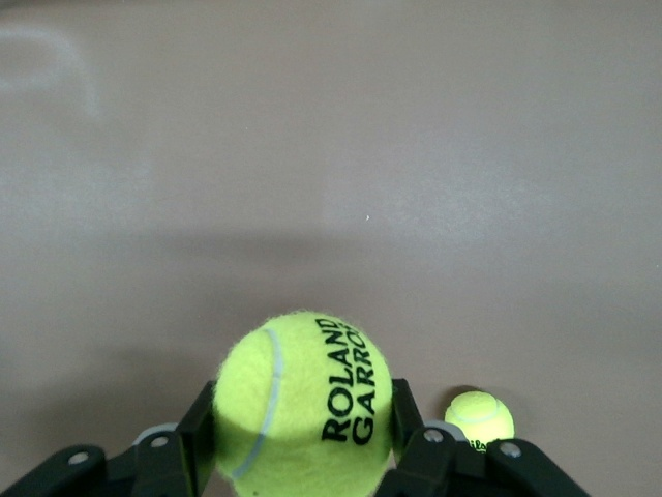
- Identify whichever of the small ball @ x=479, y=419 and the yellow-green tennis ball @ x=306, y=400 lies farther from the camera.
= small ball
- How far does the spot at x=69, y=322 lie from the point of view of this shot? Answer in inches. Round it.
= 19
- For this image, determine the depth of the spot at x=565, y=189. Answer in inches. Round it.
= 17
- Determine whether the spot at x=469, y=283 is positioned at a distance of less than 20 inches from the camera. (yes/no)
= yes
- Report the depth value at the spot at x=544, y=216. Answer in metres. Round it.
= 0.43
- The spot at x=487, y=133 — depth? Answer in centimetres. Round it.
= 43
